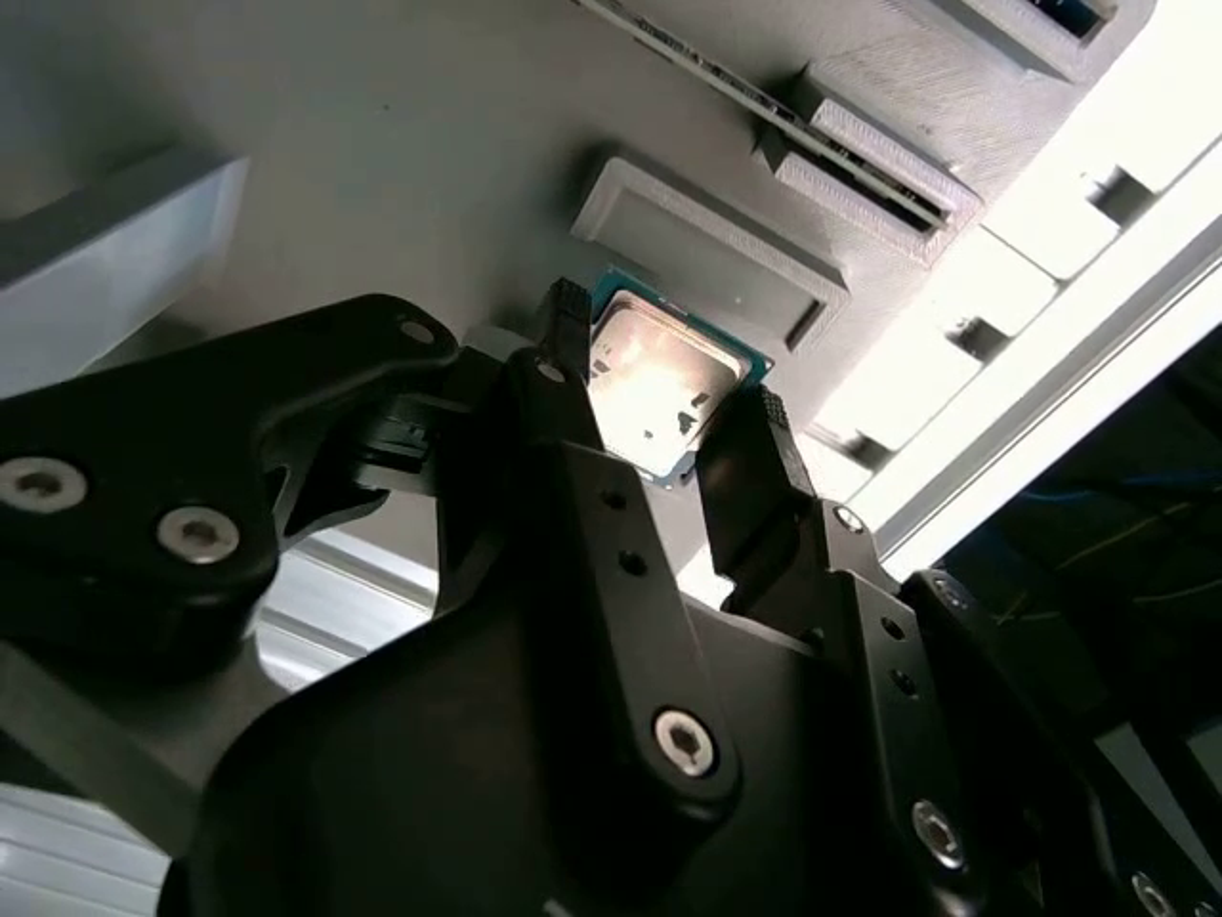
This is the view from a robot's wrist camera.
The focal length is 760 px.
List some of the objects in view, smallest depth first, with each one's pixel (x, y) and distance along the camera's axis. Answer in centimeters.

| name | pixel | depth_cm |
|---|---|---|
| gray plastic slot holder | [827, 113] | 12.7 |
| gray plastic slot holder | [718, 264] | 15.8 |

